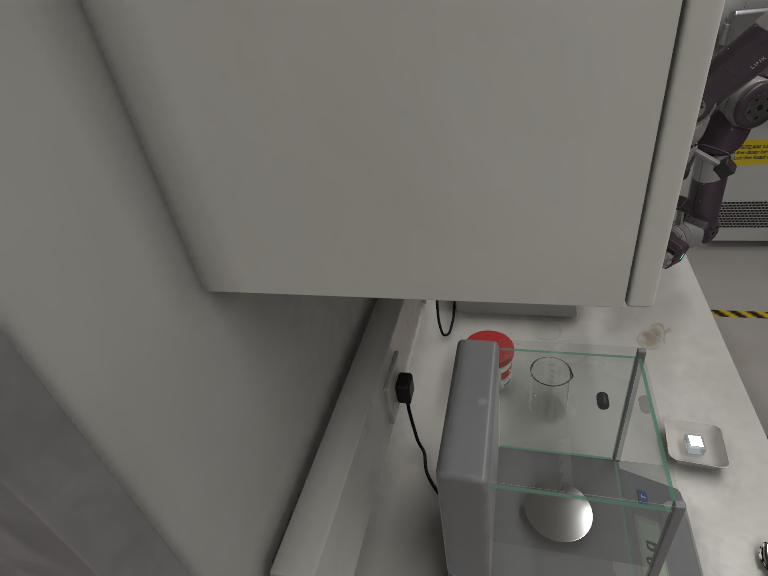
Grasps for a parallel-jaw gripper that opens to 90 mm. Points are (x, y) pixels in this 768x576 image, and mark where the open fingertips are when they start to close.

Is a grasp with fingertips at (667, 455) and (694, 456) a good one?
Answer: No

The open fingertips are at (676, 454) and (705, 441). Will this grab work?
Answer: Yes

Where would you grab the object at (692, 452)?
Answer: [[676, 446], [709, 450]]

